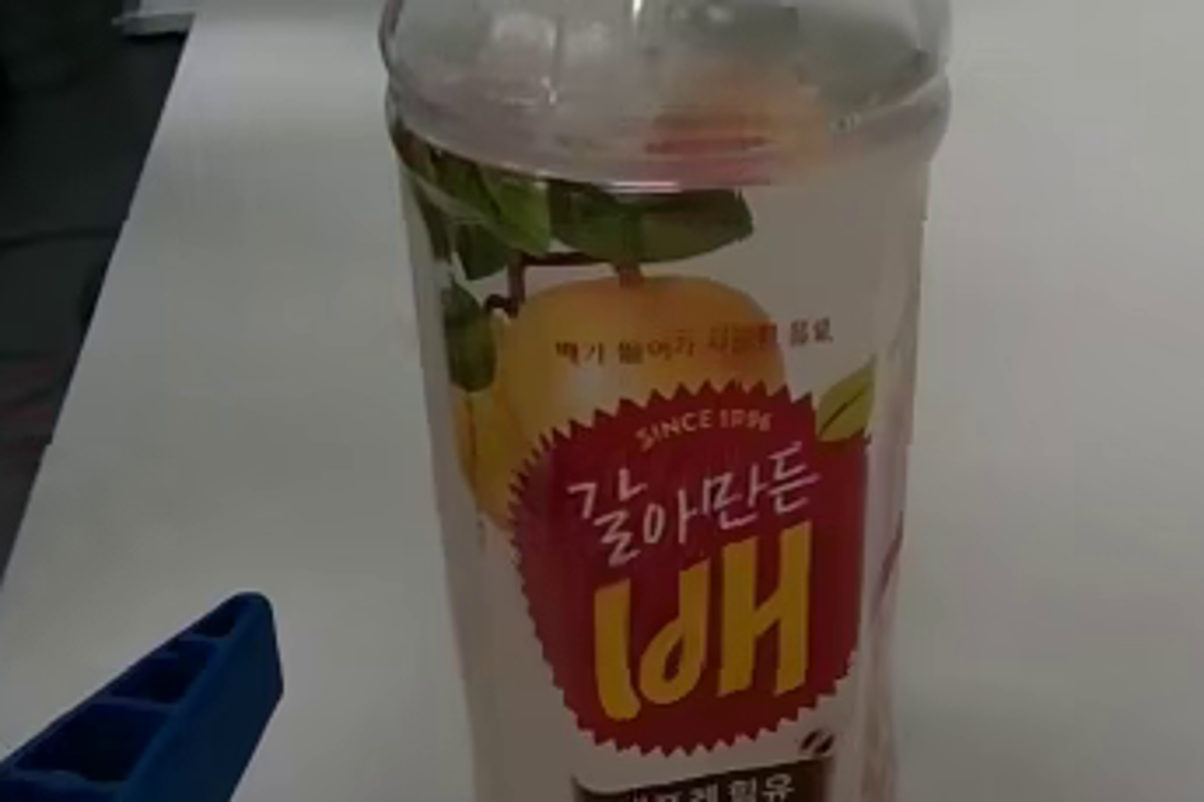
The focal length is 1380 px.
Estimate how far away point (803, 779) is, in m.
0.186
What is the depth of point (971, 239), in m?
0.429
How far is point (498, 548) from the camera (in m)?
0.167
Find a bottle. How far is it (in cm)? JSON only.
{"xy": [670, 99], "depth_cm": 13.9}
